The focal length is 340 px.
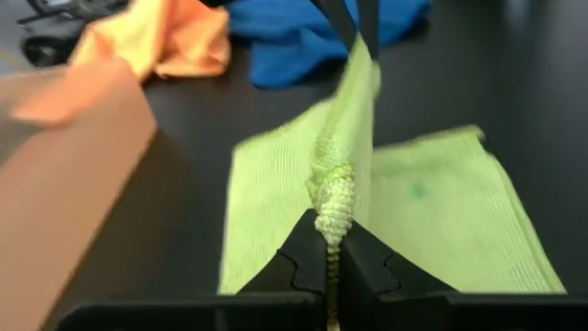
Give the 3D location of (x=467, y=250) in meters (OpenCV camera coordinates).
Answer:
(0.090, 0.044, 0.174)

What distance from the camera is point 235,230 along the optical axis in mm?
220

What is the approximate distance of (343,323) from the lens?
0.275 feet

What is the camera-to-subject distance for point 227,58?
38.4 centimetres

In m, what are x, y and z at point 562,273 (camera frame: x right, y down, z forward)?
(0.128, 0.051, 0.159)

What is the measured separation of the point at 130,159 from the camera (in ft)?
0.961

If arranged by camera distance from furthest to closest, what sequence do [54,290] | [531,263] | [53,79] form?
[53,79], [54,290], [531,263]

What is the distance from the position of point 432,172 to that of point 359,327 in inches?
6.42

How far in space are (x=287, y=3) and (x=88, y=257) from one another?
1.149 ft

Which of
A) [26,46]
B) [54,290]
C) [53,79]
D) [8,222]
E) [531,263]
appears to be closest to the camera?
[531,263]

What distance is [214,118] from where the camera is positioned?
0.316 m

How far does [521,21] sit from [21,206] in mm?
409

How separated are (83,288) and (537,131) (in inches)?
12.46

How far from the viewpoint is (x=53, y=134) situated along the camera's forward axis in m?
0.364

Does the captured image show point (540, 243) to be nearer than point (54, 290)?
Yes

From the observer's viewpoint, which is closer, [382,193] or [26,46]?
[382,193]

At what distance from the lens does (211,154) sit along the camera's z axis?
0.284 meters

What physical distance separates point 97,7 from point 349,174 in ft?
2.241

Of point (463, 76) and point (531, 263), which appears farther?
point (463, 76)

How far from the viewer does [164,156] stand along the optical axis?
29.7 centimetres

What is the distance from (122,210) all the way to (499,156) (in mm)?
272

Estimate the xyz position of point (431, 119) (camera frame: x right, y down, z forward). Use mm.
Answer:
(101, -34, 247)

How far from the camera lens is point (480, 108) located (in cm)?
24.2
